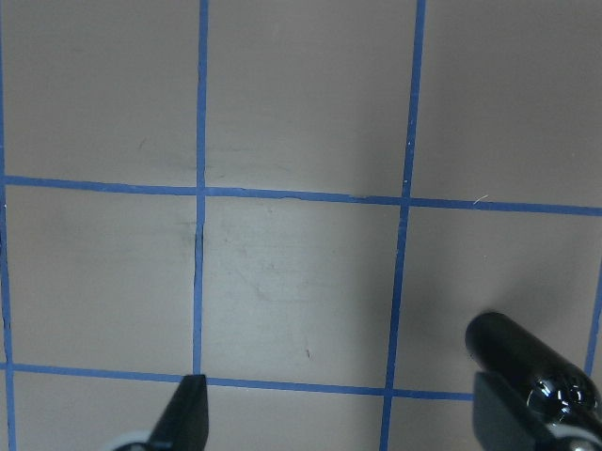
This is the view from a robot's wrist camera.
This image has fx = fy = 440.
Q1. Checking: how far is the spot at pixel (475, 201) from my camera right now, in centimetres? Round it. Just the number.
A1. 50

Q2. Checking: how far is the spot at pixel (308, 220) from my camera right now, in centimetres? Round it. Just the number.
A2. 51

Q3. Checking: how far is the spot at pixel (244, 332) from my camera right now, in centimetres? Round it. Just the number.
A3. 53

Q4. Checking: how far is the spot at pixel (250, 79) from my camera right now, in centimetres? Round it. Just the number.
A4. 49

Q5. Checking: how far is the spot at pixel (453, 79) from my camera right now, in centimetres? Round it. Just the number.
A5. 49

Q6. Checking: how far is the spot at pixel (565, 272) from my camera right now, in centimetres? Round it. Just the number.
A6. 51

